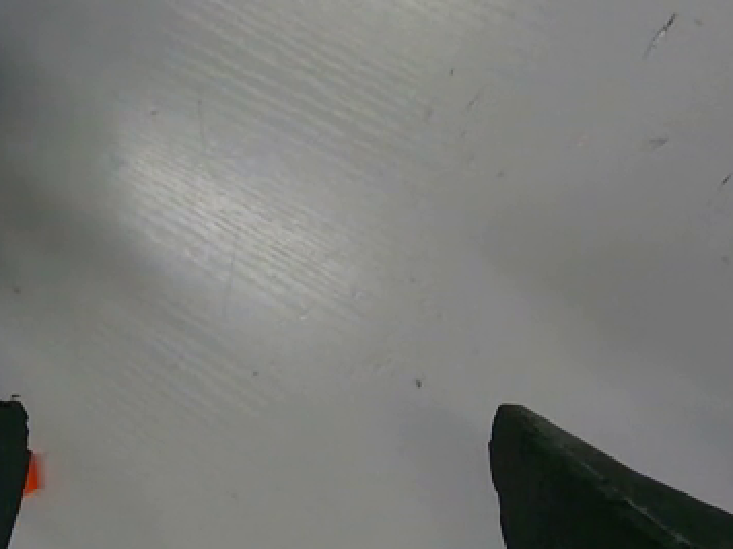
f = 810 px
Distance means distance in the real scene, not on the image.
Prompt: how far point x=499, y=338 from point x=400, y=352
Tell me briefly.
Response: The distance separating point x=499, y=338 and point x=400, y=352 is roughly 32 mm.

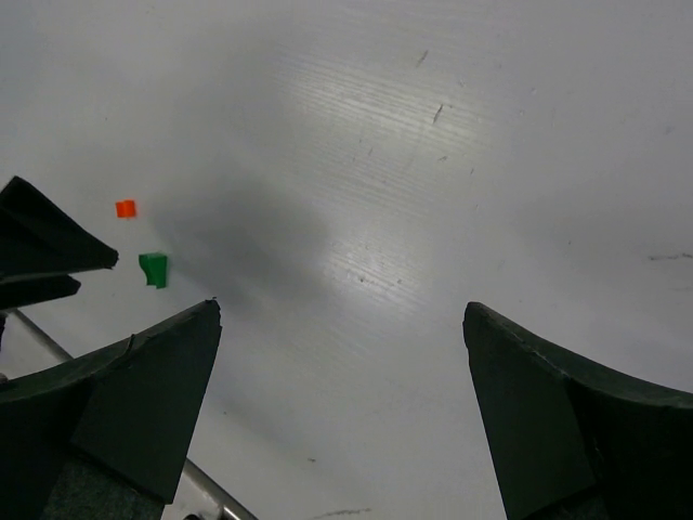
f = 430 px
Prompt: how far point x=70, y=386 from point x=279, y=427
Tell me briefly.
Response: The distance separating point x=70, y=386 and point x=279, y=427 is roughly 304 mm.

